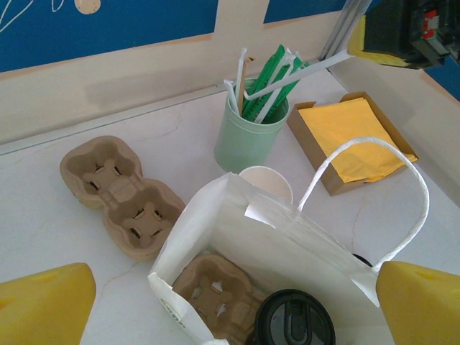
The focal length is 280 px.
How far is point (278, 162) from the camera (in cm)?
59.7
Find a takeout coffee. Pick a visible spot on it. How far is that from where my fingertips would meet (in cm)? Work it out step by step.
Where the fingertips would meet: at (235, 277), depth: about 9.4 cm
Takeout coffee: at (295, 322), depth: about 30.6 cm
Ahead = object depth - fingertip depth = 30.6 - 9.4 = 21.2 cm
Right of the fingertips: about 6.9 cm
Down from the fingertips: about 12.9 cm
Distance = sqrt(ahead^2 + right^2 + down^2) = sqrt(21.2^2 + 6.9^2 + 12.9^2) = 25.8 cm
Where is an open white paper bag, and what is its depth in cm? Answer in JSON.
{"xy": [287, 241], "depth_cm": 29.0}
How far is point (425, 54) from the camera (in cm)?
23.4
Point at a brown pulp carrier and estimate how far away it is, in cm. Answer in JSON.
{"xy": [215, 287], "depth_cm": 44.3}
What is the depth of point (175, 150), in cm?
56.7
